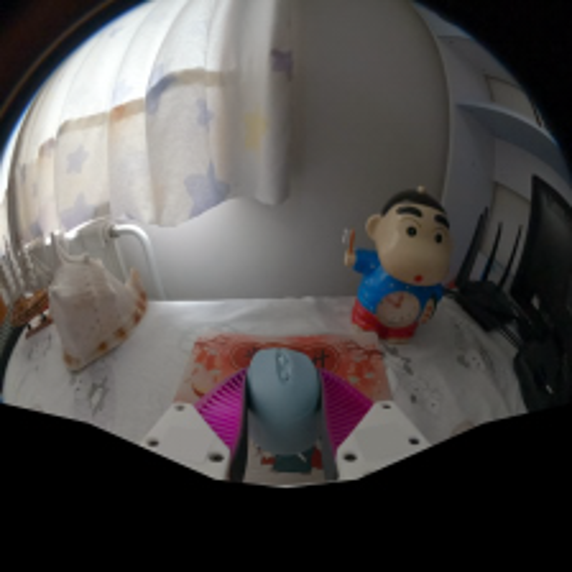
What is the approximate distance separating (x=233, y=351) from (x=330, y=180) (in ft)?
1.410

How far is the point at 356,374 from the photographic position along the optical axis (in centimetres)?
26.0

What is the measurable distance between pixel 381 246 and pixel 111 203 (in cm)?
56.7

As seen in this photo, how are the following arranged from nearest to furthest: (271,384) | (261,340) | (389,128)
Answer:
(271,384)
(261,340)
(389,128)

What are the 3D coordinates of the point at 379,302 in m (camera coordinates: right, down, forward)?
(0.124, 0.023, 0.281)

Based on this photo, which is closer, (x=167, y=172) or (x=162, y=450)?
(x=162, y=450)

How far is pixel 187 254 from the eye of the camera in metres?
0.574

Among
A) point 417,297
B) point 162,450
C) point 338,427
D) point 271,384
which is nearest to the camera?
point 162,450

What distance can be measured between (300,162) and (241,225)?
21.4 centimetres

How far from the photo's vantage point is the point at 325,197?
51.0cm

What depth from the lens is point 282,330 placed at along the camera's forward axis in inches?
12.67

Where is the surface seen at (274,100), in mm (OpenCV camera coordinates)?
(-21, -330, 296)

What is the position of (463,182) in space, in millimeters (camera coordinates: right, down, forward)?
(518, -300, 434)

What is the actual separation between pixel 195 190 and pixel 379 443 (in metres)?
0.443

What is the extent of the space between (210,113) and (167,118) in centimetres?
10.4

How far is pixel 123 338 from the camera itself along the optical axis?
0.270 meters

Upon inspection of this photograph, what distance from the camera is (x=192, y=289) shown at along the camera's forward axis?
2.107 feet

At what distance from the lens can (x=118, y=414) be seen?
0.172 m

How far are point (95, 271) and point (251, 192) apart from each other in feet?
1.129

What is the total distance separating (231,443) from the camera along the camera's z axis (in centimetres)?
7.0

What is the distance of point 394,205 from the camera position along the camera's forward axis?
0.237 m

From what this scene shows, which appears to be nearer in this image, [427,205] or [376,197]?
[427,205]

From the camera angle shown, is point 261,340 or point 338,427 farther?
point 261,340
